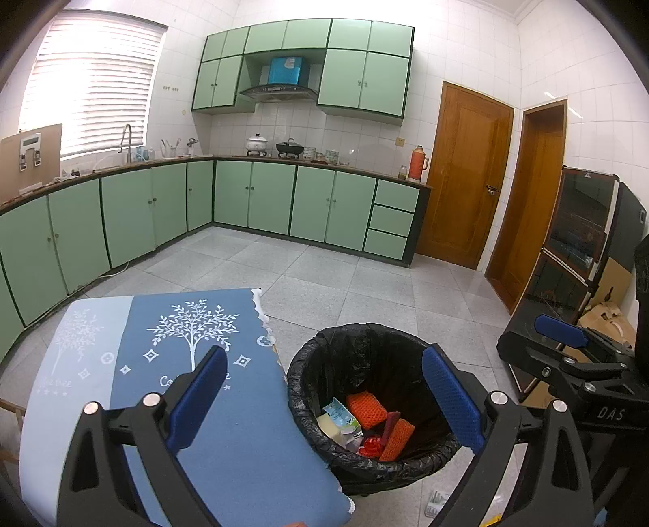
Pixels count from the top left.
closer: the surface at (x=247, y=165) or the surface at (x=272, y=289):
the surface at (x=272, y=289)
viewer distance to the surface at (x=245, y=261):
6.1 ft
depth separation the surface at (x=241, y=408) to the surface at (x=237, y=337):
0.4 ft
